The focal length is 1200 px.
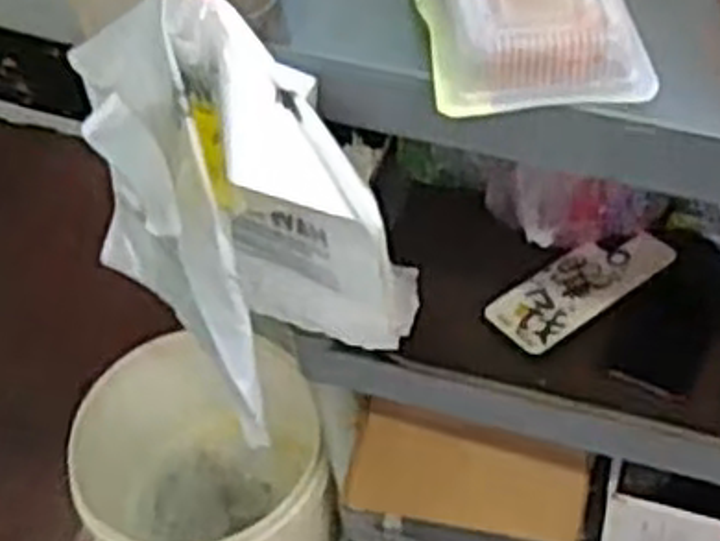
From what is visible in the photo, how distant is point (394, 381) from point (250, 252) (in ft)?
0.891

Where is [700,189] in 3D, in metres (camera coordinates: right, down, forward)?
(0.277, -0.066, 0.956)

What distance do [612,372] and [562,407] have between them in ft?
0.174

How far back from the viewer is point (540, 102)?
0.654 meters

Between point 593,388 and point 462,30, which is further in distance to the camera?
point 593,388

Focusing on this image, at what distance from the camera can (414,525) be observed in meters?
1.317

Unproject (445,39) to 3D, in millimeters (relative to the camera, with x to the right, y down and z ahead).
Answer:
(49, -131, 683)

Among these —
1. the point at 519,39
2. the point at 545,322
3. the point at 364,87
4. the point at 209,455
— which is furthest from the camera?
the point at 209,455

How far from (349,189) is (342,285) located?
0.318ft

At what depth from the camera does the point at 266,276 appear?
0.838 metres

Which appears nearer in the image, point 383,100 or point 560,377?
point 383,100

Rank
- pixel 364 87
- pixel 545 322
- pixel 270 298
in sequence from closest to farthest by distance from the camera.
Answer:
pixel 364 87, pixel 270 298, pixel 545 322

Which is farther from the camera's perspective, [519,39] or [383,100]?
[383,100]

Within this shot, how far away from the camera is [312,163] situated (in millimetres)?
711

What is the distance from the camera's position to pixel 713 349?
945mm

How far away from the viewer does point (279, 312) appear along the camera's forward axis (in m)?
0.852

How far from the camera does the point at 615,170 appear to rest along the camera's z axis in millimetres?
968

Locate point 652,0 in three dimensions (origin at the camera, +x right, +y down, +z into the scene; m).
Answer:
(0.190, -0.175, 0.766)

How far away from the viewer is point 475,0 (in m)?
0.677

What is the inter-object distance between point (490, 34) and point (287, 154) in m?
0.139

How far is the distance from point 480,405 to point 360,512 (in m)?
0.278

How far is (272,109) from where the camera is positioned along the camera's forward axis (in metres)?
0.699

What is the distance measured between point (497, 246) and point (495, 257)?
0.012 meters
